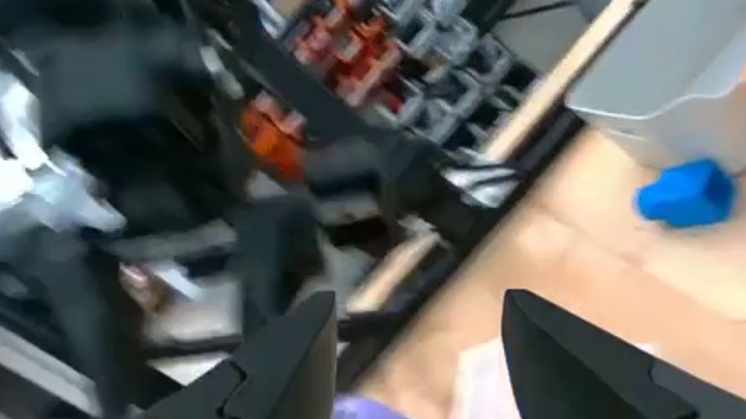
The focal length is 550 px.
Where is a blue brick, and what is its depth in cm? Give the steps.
Pixel: (685, 193)
Edges: (681, 164), (695, 227)
Span in the image = √((695 - 681)² + (227 - 164)²) = 65 px
True span ≈ 4.4 cm
Distance = focal length · true span / span in the image = 550 · 4.4 / 65 = 37.2 cm
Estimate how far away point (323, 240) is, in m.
0.235
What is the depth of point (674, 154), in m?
0.388
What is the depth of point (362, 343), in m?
0.637
